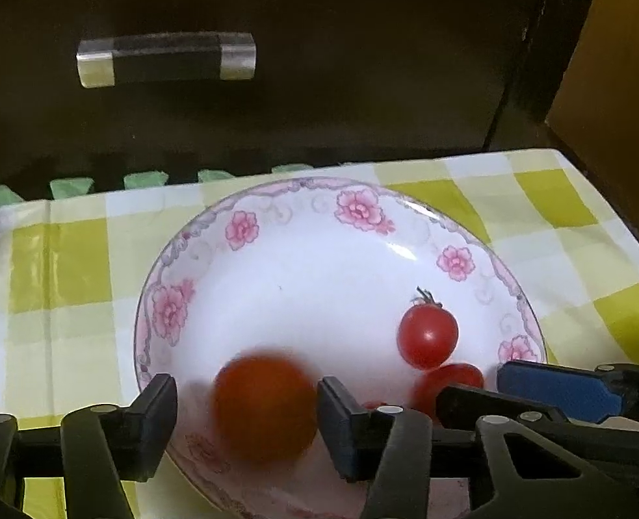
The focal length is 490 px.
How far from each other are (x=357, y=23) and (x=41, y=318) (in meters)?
0.22

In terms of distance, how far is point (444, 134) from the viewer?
31.7 centimetres

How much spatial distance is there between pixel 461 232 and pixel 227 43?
15.0 cm

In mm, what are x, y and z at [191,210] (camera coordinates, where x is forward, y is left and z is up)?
(260, 70, 27)

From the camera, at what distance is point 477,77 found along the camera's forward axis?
288mm

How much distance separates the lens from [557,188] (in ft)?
1.09

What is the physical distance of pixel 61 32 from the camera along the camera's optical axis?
7.69 inches

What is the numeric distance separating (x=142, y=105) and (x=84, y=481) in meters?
0.22

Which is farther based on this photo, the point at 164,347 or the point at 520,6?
the point at 520,6

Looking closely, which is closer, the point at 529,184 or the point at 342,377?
the point at 342,377

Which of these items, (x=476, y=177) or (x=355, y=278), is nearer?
(x=355, y=278)

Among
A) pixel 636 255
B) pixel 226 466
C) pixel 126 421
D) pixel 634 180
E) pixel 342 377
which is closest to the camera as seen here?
pixel 126 421

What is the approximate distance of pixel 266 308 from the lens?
8.75 inches

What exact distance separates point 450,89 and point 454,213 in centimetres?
7.9

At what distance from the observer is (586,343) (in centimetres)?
25.1

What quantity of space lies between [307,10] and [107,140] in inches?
5.17

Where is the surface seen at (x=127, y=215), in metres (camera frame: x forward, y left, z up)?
(0.249, 0.104, 0.025)

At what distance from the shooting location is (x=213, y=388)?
0.606 ft

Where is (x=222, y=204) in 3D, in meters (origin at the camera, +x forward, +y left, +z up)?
(0.224, 0.045, 0.026)

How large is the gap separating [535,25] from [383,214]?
0.17 m

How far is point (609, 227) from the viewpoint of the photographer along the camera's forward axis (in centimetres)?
31.7

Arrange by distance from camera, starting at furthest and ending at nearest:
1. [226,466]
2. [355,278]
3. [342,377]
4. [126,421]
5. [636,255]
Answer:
1. [636,255]
2. [355,278]
3. [342,377]
4. [226,466]
5. [126,421]

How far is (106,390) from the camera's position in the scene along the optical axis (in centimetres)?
18.6
